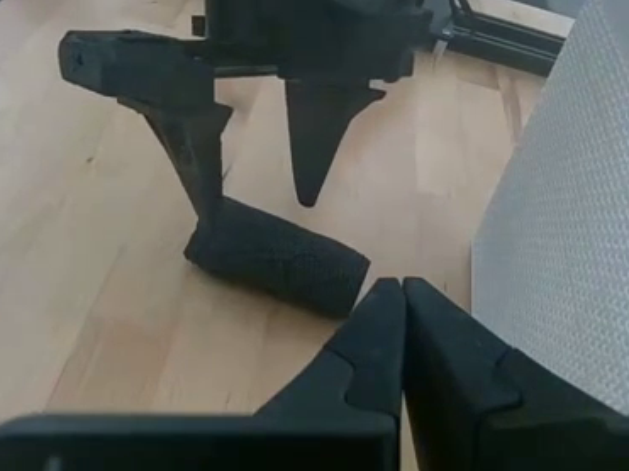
1. The spot at pixel (394, 44) is how far from the camera, in millimeters?
Around 229 mm.
2. The spot at pixel (462, 158) closer than 300 mm to the lens? (Y/N)
N
3. What's the camera's distance to the spot at pixel (109, 370), in millimeters?
267 mm or so.
4. Can you tell how much farther the camera is from the spot at pixel (122, 375) than from the spot at pixel (353, 329), in millimeters?
The spot at pixel (122, 375) is farther by 186 mm.
5. Of the spot at pixel (419, 195) and the spot at pixel (543, 336), which lies nearer to the camera?
The spot at pixel (543, 336), it seems.
6. How far is it from the spot at pixel (419, 195) over to the spot at pixel (122, 375), in millimeters?
Roughly 223 mm.
7. Give me the direct distance from the spot at pixel (394, 44) to the spot at pixel (462, 158). Give it in millimeters.
approx 207 mm
8. If you stretched a string from the spot at pixel (353, 329) straight to the spot at pixel (543, 336), how long would it be, in millimeters?
About 172 mm.
